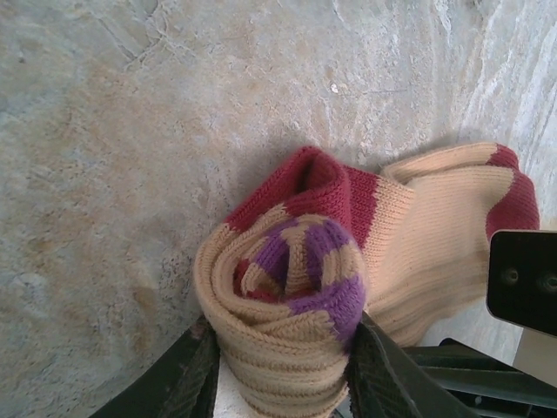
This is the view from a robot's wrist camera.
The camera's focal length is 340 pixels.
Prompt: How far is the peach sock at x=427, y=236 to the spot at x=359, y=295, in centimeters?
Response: 9.4

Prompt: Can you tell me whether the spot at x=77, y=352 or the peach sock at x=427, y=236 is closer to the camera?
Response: spot at x=77, y=352

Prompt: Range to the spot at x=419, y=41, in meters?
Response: 0.151

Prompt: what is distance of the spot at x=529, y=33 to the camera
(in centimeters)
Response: 23.0

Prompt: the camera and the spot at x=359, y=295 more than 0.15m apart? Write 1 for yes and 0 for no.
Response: 0

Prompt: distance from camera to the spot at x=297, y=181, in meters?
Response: 0.106

